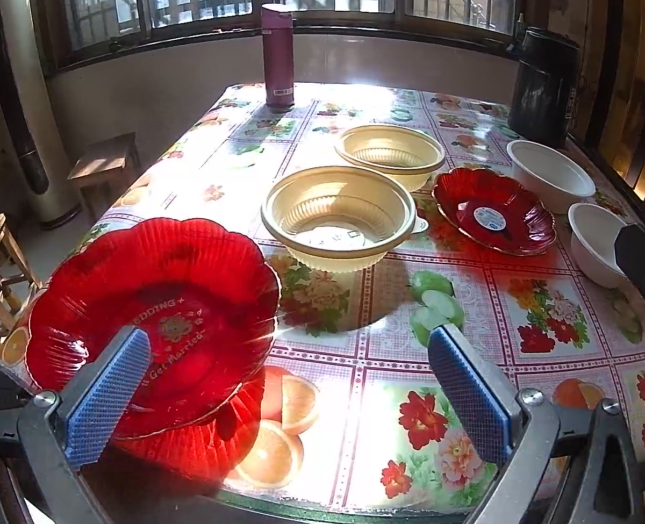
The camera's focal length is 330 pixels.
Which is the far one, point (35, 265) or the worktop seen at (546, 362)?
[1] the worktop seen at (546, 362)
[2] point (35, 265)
2
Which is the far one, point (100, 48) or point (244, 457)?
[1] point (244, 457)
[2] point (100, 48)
2
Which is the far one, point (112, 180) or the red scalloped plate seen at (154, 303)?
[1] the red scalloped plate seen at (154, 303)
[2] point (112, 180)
2
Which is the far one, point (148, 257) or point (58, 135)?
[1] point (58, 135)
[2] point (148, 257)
1
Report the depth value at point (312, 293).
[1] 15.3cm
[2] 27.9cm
2
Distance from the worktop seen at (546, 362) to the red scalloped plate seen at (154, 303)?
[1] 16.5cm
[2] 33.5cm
2
